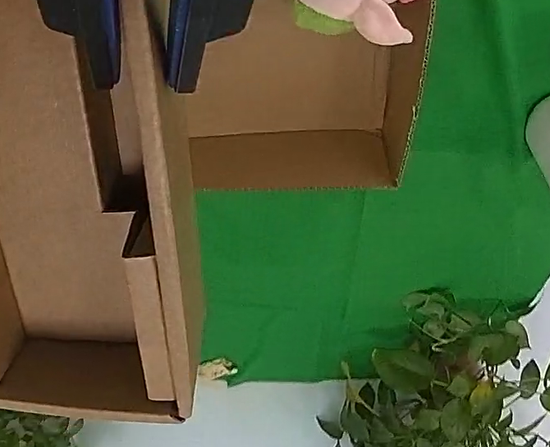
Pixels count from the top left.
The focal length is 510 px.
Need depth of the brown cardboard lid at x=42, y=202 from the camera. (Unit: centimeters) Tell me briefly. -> Close to 16.3 cm.
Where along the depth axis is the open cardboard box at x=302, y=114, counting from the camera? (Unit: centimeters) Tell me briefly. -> Estimated at 49.4 cm.
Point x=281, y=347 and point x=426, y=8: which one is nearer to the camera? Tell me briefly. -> Closer: point x=426, y=8
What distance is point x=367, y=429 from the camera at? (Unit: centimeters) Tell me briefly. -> Approximately 89.1 cm.
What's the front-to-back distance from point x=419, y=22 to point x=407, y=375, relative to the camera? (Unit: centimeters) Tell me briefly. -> Around 48.6 cm deeper.
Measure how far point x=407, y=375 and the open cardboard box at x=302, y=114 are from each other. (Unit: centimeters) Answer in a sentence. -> I get 52.9 cm.
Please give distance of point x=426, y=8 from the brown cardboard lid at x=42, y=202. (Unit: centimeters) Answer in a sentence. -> I get 28.3 cm.
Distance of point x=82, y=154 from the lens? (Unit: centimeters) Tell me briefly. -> Roughly 15.7 cm.
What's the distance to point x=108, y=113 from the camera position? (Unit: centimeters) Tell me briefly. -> Roughly 15.7 cm from the viewpoint.
